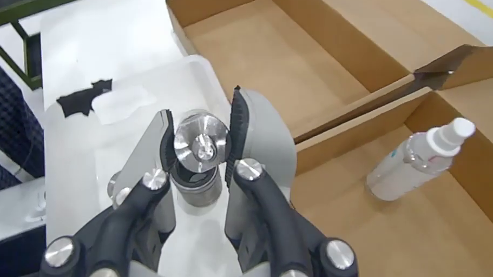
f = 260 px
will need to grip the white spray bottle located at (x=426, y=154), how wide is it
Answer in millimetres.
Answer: 39 millimetres
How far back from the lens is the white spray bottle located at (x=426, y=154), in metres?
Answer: 0.201 metres
